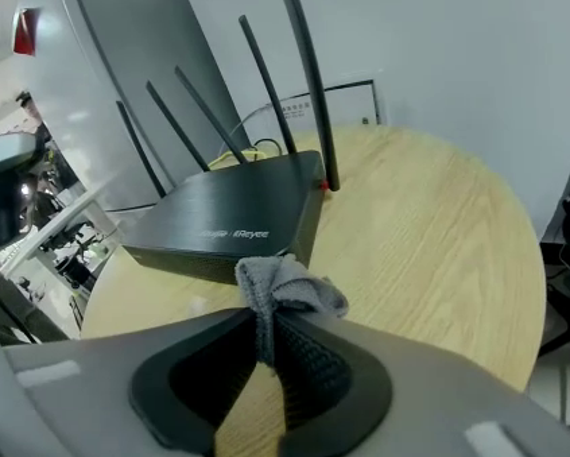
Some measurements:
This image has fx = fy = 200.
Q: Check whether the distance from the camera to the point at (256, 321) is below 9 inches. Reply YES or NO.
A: YES.
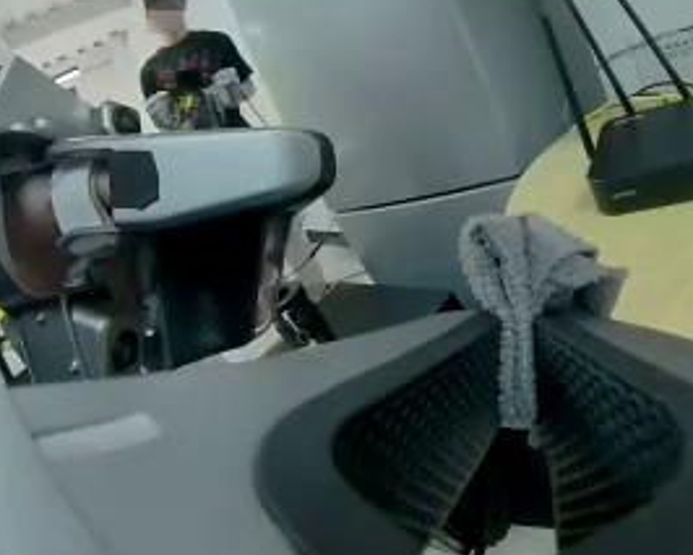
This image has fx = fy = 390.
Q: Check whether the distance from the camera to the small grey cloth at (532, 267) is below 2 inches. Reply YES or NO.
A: NO.
